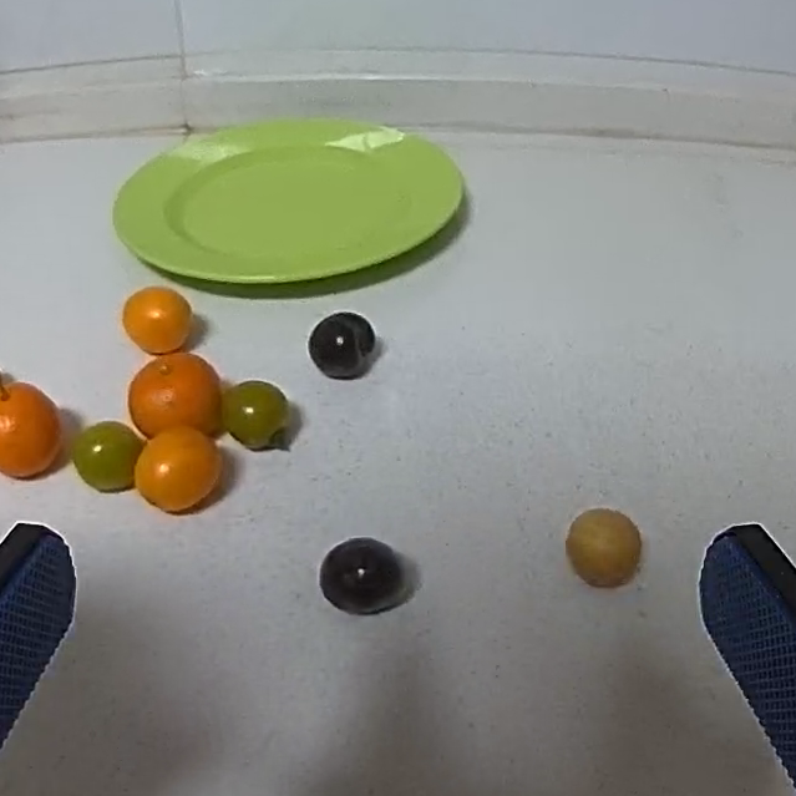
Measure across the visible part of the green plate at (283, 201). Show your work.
True size ≈ 21.5 cm
Edges: (113, 218), (462, 183)
Apparent size = √((462 - 113)² + (218 - 183)²) = 351 px
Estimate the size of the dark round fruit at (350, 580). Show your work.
True size ≈ 2.9 cm
Edges: (320, 589), (403, 565)
Apparent size = √((403 - 320)² + (589 - 565)²) = 86 px
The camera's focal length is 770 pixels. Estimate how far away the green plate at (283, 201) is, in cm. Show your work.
Distance from the camera = focal length × true size / apparent size = 770 × 21.5 / 351 = 47.2 cm
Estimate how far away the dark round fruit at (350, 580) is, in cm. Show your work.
Distance from the camera = focal length × true size / apparent size = 770 × 2.9 / 86 = 26.0 cm
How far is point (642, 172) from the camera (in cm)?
53.1
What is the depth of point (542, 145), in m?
0.566
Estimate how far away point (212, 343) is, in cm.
37.2
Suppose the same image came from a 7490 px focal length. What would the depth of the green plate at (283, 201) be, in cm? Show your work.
Distance from the camera = focal length × true size / apparent size = 7490 × 21.5 / 351 = 458.8 cm
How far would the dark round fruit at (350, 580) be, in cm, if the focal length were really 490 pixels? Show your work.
Distance from the camera = focal length × true size / apparent size = 490 × 2.9 / 86 = 16.5 cm
